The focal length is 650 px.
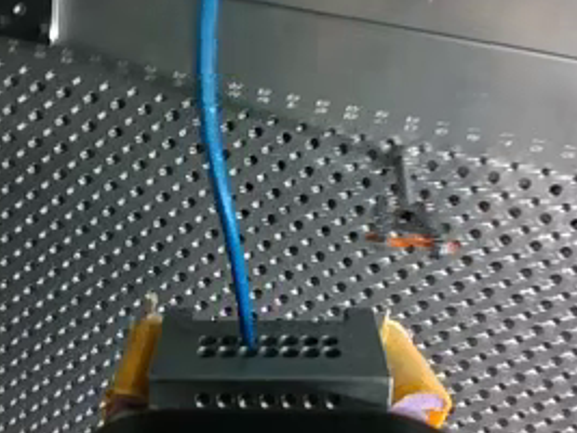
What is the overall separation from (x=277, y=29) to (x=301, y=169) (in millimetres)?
93

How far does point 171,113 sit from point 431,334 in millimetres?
245

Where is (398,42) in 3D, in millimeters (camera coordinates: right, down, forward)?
(69, -109, 419)

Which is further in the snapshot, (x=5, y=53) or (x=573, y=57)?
(x=5, y=53)

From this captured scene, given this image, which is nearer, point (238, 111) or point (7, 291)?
point (238, 111)

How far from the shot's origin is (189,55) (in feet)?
1.437

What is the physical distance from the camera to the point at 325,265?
47.1cm

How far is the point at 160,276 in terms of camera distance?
1.612ft

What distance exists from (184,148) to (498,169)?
0.695 feet

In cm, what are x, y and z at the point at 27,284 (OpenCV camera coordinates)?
(-20.9, 5.4, 51.0)

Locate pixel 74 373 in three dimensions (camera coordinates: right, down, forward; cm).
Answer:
(-17.8, 13.0, 53.0)

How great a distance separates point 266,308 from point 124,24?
8.83 inches

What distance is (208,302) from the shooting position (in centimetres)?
49.3

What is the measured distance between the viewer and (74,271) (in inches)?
19.69

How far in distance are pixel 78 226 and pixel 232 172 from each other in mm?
128

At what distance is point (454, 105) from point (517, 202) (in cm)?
7.8

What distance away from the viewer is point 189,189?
1.532 feet

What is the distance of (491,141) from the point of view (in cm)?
43.0

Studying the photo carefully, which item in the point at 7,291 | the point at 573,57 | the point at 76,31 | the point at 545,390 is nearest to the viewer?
the point at 573,57

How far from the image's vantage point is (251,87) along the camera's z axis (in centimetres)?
43.9

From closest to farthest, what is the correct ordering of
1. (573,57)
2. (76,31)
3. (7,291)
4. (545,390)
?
(573,57)
(76,31)
(545,390)
(7,291)

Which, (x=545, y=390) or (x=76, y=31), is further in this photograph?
(x=545, y=390)

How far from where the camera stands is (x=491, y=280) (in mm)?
458
